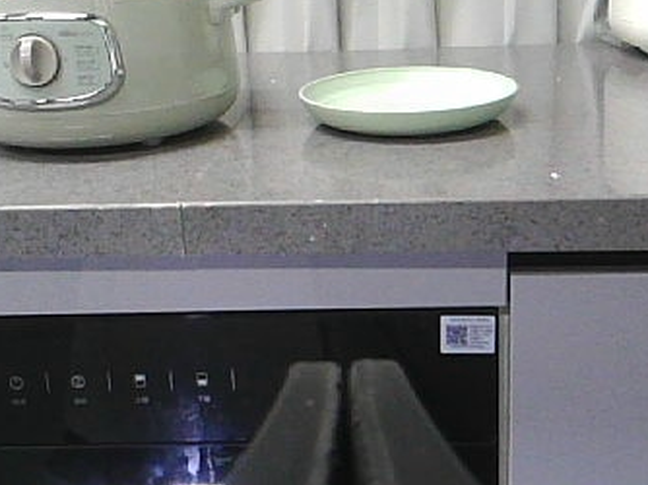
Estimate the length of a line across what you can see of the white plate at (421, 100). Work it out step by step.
Real size ≈ 18.7 cm
Endpoints: (301, 100), (511, 100)
Apparent size = 511 − 301 = 210 px
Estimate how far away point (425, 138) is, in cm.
84.9
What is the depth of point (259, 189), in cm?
69.0
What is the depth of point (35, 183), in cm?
72.6
